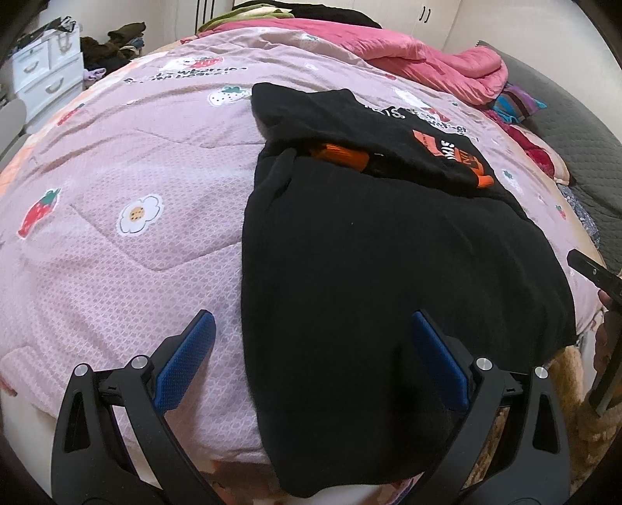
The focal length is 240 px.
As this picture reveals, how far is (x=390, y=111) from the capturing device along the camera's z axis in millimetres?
349

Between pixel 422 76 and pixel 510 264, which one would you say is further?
pixel 422 76

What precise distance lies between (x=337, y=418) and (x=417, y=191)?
0.197 metres

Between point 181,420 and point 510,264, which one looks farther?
point 510,264

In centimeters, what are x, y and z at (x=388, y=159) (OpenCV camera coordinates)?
(7.9, -8.8, 22.1)

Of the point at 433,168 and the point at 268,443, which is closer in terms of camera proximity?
the point at 268,443

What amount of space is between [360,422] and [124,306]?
14.1 centimetres

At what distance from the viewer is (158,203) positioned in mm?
143

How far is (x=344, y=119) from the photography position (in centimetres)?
25.8

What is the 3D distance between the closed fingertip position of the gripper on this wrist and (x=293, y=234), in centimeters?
4.3

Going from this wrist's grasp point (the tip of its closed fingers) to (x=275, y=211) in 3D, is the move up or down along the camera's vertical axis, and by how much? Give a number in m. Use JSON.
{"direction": "up", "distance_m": 0.055}

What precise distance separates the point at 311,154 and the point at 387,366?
0.585 feet

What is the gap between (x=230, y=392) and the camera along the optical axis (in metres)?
0.101

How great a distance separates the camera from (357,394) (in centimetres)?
10.0

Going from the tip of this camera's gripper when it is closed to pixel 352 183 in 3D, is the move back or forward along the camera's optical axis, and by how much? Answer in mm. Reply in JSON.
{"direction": "forward", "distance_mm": 54}

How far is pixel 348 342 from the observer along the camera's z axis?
111mm

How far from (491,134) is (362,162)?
75.6cm

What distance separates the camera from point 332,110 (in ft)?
0.886

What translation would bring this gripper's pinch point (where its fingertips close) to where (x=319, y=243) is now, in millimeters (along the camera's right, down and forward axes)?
(5, -37, 4)

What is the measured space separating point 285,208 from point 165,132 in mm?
184

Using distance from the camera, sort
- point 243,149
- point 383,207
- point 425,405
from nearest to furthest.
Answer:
1. point 425,405
2. point 383,207
3. point 243,149

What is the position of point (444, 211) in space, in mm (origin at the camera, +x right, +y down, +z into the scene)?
(117, -32, 185)

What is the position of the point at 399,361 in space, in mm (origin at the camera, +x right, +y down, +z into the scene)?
(47, 61, 111)

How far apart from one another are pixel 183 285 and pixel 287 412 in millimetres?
87

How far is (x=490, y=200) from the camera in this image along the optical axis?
0.901ft

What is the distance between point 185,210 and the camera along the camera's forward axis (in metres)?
0.144

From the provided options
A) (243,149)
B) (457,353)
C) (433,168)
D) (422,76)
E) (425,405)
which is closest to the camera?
(457,353)
